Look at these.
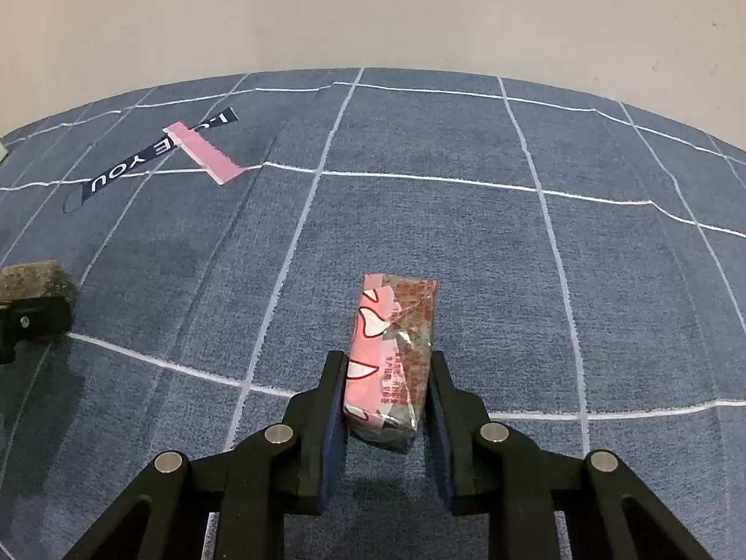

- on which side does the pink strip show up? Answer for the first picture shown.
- left
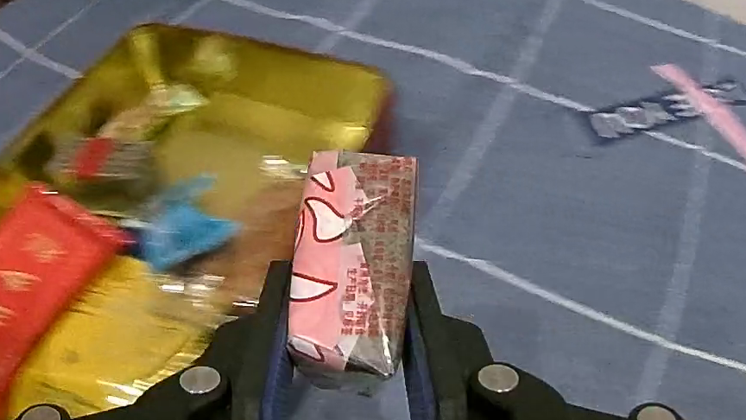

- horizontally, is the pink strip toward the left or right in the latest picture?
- right
